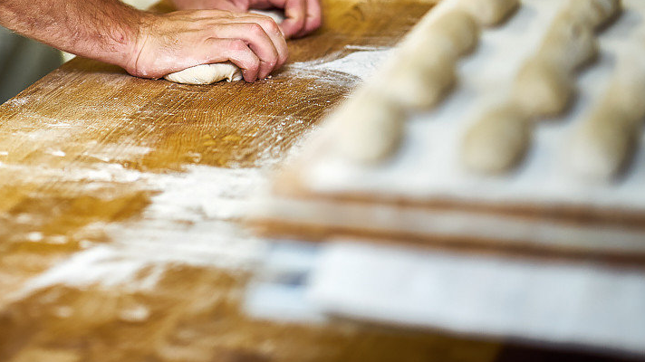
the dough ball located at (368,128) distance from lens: 4.5 feet.
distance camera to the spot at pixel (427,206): 4.3 feet.
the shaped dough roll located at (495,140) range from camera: 4.4 feet.
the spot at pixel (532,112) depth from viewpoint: 4.6 feet.
